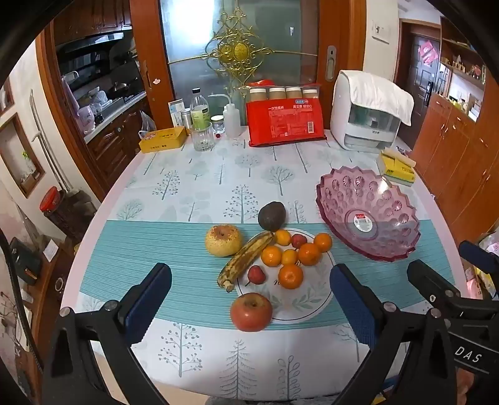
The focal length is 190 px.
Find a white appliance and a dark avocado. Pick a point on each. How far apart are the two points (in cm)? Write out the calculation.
White appliance: at (370, 106), depth ≈ 44.7 cm
Dark avocado: at (273, 214), depth ≈ 38.1 cm
Gap across the image ≈ 47.6 cm
Depth gap = 44.7 - 38.1 = 6.6 cm
Total distance = √(gap across the image² + depth gap²) = √(47.6² + 6.6²) = 48.1 cm
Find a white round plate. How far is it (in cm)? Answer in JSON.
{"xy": [297, 305], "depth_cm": 30.8}
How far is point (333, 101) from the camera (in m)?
0.591
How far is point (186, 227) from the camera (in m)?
0.432
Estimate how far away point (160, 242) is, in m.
0.407
